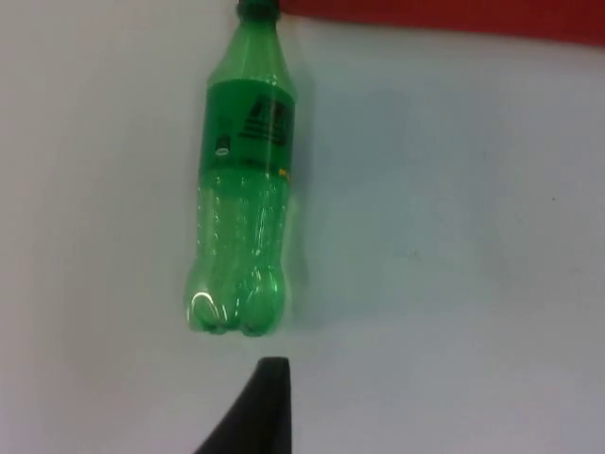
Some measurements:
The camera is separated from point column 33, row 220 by 42 cm.
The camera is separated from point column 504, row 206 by 40 cm.
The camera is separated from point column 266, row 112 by 37 cm.
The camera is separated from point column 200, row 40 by 45 cm.
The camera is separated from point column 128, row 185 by 42 cm.
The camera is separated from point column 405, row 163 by 41 cm.
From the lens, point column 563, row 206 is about 40 cm away.
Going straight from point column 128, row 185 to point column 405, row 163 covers 20 cm.
